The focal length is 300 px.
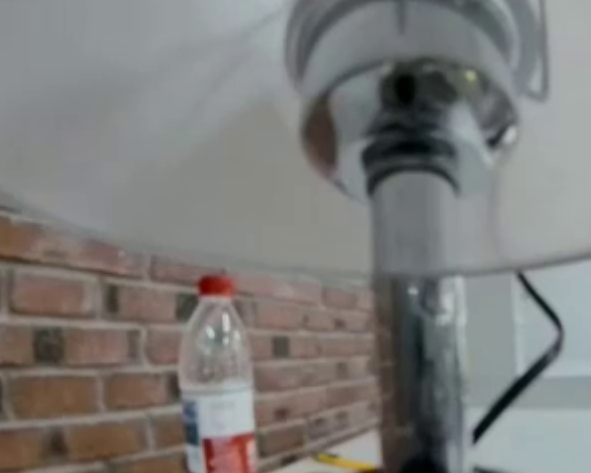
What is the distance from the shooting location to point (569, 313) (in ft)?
5.048

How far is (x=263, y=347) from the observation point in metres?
0.536

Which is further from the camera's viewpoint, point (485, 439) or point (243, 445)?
point (485, 439)

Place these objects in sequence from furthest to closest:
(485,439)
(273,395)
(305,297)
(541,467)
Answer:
(305,297), (273,395), (485,439), (541,467)

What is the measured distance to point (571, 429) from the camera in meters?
0.275

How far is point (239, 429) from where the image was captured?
23.6 centimetres

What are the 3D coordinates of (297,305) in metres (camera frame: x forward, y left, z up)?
(0.616, 0.000, -0.137)

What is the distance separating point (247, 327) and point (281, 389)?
13.5 centimetres

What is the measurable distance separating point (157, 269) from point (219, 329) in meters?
0.233

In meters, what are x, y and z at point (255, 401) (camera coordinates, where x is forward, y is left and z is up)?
(0.491, 0.085, -0.275)

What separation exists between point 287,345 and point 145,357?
0.257 m

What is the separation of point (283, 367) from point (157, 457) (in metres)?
0.265

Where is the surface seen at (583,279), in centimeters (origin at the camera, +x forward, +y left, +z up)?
(156.3, -209.5, -19.6)

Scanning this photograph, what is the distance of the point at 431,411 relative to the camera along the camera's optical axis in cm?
5.9

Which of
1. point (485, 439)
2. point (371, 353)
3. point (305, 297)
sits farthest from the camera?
point (371, 353)

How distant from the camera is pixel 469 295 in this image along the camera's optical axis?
1.144 metres

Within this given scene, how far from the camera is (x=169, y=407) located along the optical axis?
403 millimetres

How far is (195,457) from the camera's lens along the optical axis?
0.224 m

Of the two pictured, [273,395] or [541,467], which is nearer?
[541,467]

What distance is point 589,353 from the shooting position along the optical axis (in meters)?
1.335

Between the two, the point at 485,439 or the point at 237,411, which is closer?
the point at 237,411

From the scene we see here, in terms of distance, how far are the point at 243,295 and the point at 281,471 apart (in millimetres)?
294

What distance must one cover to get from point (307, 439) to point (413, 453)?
0.586m
